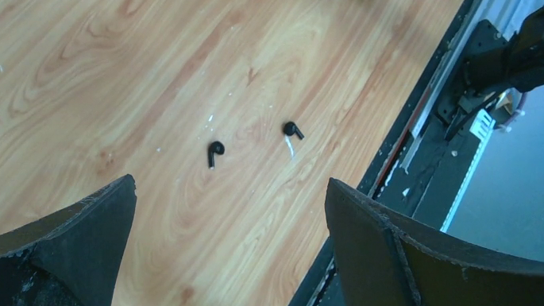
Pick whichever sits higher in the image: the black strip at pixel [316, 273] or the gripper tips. the gripper tips
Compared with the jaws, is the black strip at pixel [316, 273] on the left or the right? right
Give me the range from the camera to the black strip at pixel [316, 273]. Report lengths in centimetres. 43.3
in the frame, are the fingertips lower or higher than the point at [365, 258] higher
